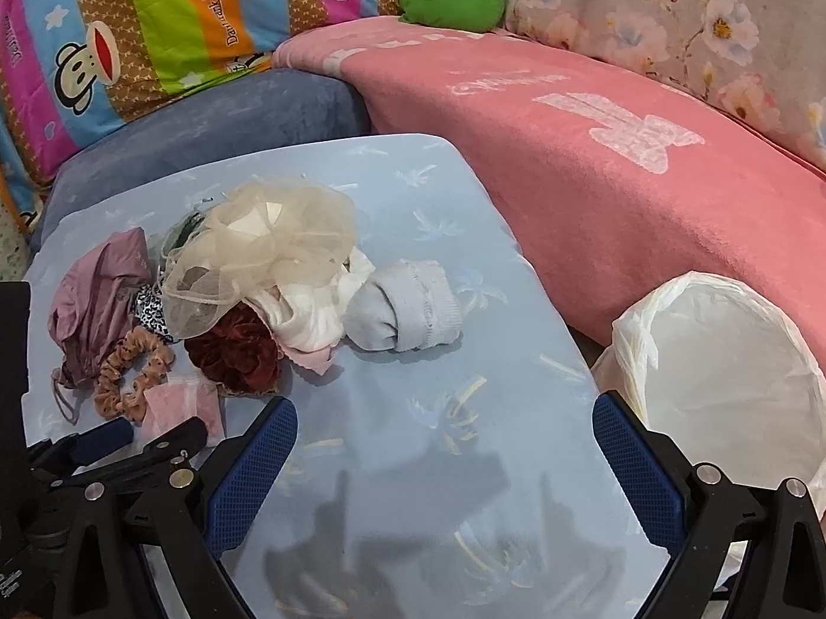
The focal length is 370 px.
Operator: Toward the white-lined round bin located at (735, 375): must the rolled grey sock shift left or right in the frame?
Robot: right
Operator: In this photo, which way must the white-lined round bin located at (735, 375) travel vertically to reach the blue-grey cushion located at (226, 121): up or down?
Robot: up
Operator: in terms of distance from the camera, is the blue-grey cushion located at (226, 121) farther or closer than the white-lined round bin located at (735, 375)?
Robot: farther
